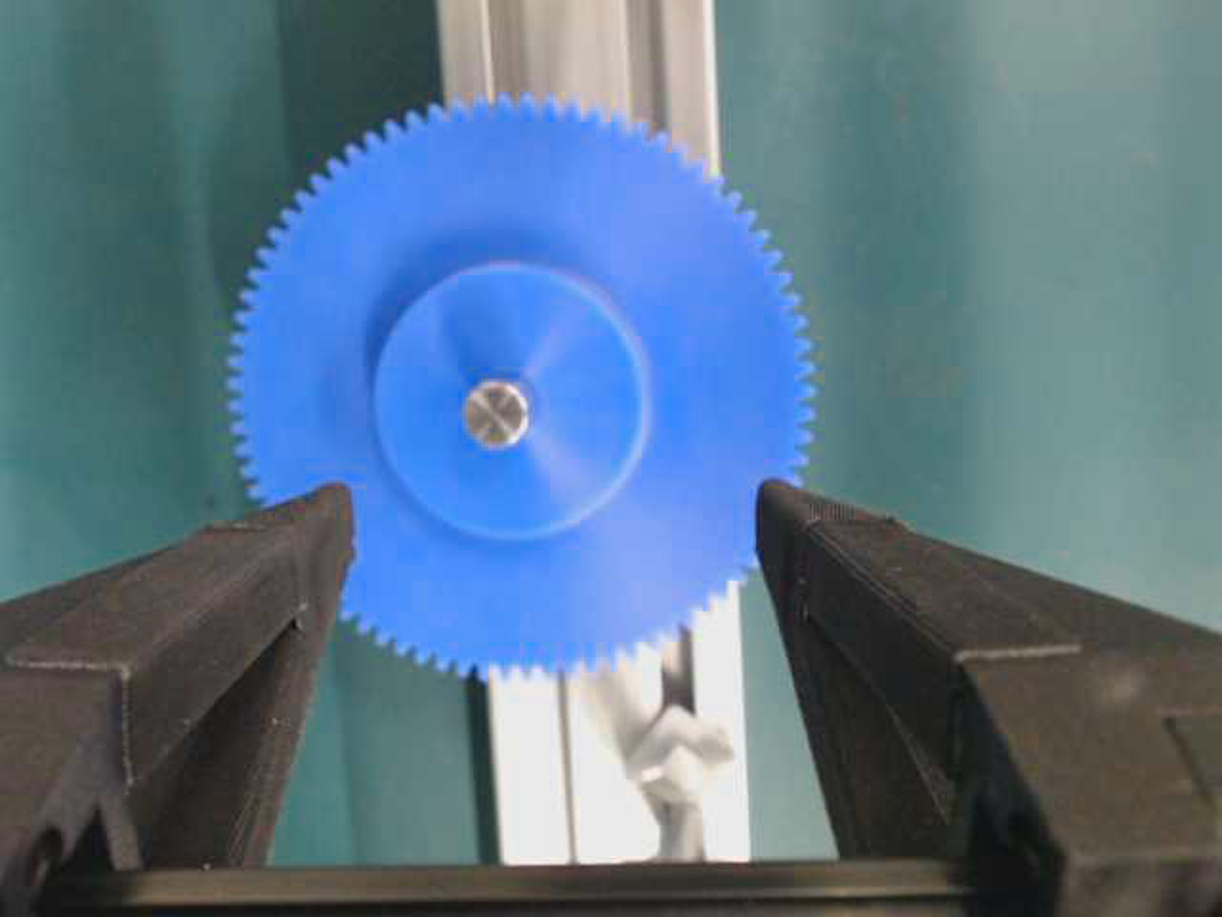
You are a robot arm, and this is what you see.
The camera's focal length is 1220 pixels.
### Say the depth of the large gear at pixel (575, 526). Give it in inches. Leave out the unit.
10.4

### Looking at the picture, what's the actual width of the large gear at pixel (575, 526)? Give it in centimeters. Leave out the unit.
12.4

